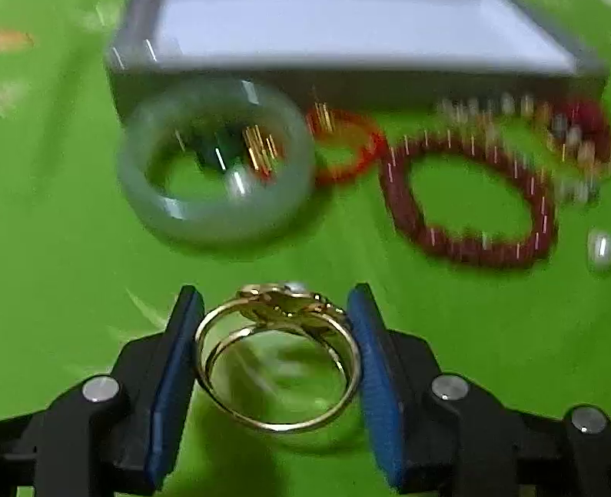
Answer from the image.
Question: Is the gap between the camera and the spot at pixel column 458, row 401 smaller than 5cm?
Answer: Nope.

Question: Is the gap between the camera and the spot at pixel column 473, row 35 smaller than 73cm?
Answer: Yep.

Question: Is the gap between the camera and the spot at pixel column 377, row 342 smaller than 20cm?
Answer: Yep.

Question: Is the gap between the camera and the spot at pixel column 6, row 251 smaller than 30cm?
Answer: Yep.

Question: Is the gap between the camera and the spot at pixel column 379, row 103 smaller than 30cm?
Answer: Yep.

Question: Is the gap between the camera and the spot at pixel column 427, row 317 smaller than 9cm?
Answer: Nope.

Question: is the camera less than 10cm away from the spot at pixel column 448, row 192
Answer: Nope.

